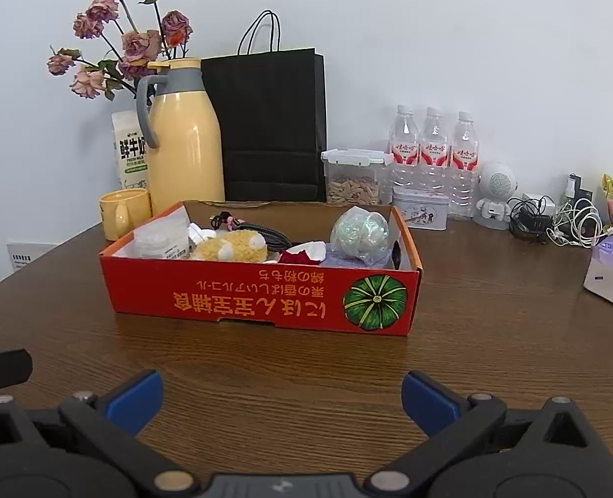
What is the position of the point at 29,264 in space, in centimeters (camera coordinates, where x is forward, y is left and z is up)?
(51.2, 48.1, -1.4)

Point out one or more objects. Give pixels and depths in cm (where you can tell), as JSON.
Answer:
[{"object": "tin", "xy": [420, 209], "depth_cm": 64.6}, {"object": "clear plastic tub", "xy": [161, 241]}, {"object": "red cardboard box", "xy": [253, 297], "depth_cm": 34.2}, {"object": "glittery ball", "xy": [360, 231], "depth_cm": 38.9}, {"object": "yellow plush toy", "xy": [230, 245], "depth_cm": 40.7}]

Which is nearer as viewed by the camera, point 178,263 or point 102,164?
point 178,263

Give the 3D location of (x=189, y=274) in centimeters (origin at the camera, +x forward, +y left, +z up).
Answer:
(34.0, 11.2, -2.4)

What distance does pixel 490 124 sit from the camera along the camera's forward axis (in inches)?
26.83

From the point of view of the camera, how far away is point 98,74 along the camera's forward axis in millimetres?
592

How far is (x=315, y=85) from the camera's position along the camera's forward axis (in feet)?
2.041

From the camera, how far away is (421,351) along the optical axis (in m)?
0.320

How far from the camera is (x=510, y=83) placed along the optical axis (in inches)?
25.11

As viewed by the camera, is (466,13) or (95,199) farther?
(95,199)

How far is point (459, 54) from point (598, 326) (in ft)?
1.902

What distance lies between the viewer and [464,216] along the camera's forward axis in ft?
2.360

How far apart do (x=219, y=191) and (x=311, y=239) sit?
0.211m

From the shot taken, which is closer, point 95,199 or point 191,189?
point 191,189

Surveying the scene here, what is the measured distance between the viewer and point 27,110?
878 mm

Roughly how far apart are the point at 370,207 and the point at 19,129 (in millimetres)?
1168

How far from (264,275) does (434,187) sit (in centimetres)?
49.8

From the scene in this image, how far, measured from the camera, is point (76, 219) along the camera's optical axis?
0.982 m
